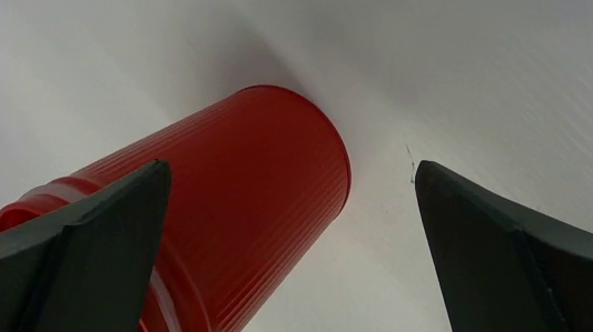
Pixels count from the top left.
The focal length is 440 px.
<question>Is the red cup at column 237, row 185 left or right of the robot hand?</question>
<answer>left</answer>
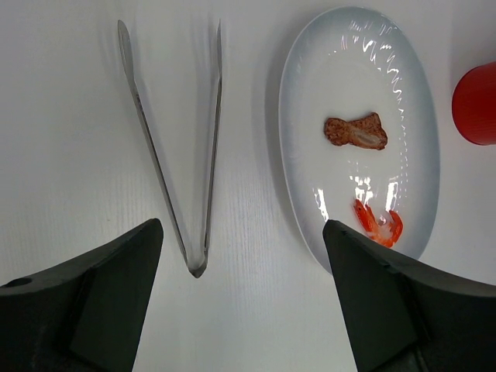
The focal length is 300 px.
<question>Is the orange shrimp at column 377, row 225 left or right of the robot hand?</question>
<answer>right</answer>
